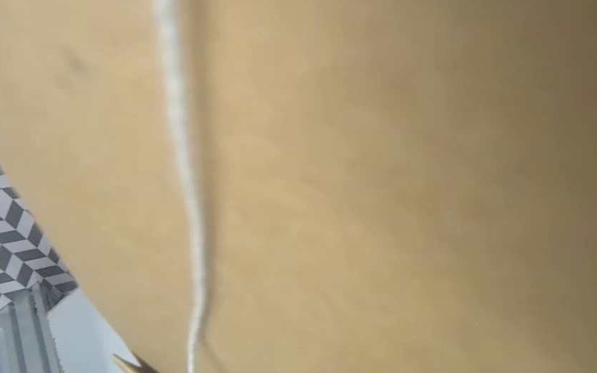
Question: Let me know the depth of the point at [254, 74].
(A) 4 cm (B) 7 cm
Answer: A

Question: How long would a straight line from the point at [23, 366] to the point at [35, 294] be?
(A) 9 cm (B) 5 cm
Answer: A

Question: From the viewpoint of this shot, is the point at [250, 60] under 2 cm away?
(A) Yes (B) No
Answer: B

Question: What's the depth to the point at [324, 119]?
Answer: 4 cm

